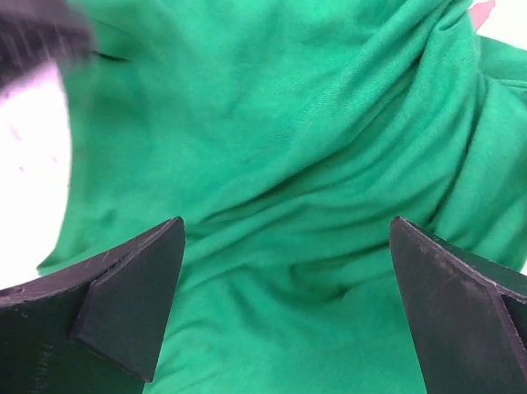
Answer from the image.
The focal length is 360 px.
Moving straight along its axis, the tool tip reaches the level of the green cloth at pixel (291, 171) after 1.3 inches.
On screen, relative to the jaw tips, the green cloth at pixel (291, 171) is higher.
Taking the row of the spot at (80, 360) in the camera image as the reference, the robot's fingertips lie above it.
